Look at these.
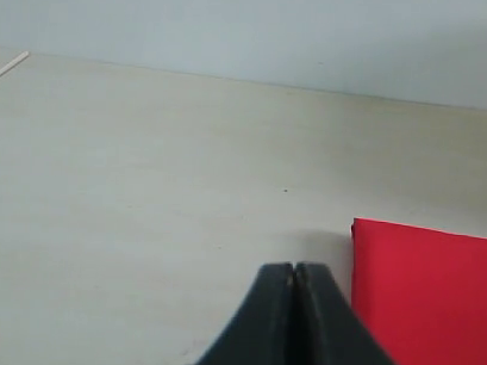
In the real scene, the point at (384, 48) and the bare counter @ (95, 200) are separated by 285 millimetres, point to point.
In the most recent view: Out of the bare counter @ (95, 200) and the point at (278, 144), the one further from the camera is the point at (278, 144).
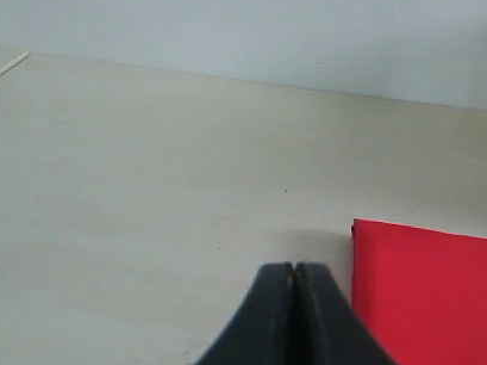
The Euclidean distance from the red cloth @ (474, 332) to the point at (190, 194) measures 242 millimetres.
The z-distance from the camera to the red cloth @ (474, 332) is 362 millimetres.
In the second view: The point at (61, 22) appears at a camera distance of 691 millimetres.
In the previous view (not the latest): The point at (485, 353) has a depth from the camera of 287 millimetres.
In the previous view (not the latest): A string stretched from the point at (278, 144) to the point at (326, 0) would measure 142 millimetres.
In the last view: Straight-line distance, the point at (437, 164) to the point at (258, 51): 244 millimetres.
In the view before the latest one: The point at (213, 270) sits 346 millimetres from the camera.
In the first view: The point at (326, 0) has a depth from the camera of 503 millimetres.
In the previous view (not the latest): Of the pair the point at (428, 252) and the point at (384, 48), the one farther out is the point at (384, 48).
